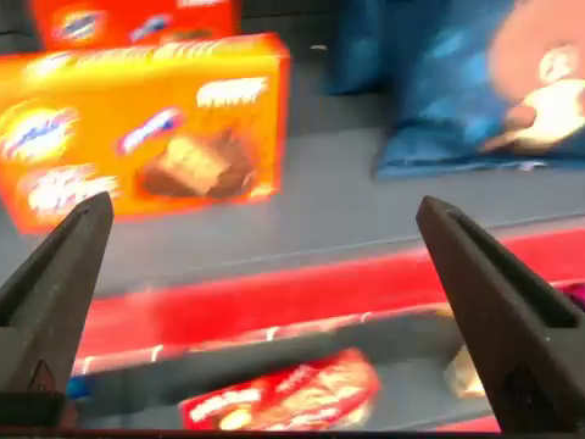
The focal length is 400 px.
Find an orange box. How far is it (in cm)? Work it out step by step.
Pixel: (145, 122)
Edges: (116, 49), (130, 214)
Apparent size = √((130 - 116)² + (214 - 49)²) = 166 px
Physical size ≈ 10.2 cm
Distance = focal length × physical size / apparent size = 400 × 10.2 / 166 = 24.6 cm
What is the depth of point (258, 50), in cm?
22.5
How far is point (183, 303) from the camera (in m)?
0.233
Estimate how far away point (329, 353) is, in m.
0.626
